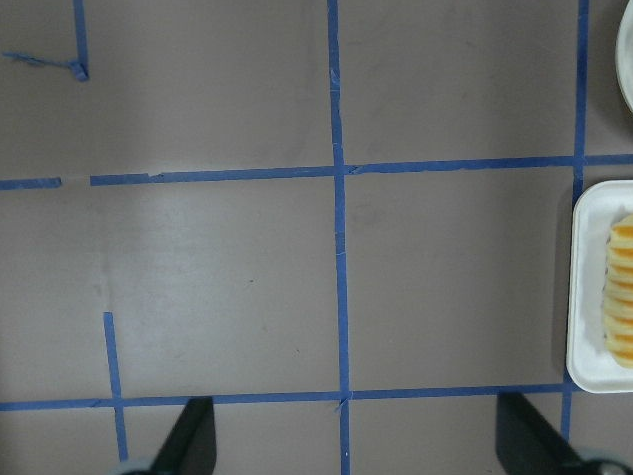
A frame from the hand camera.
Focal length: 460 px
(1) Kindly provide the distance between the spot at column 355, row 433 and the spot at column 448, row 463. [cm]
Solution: 11.0 centimetres.
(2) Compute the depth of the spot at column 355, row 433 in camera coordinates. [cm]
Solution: 50.9 centimetres.
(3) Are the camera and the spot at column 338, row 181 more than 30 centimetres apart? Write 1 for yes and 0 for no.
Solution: 1
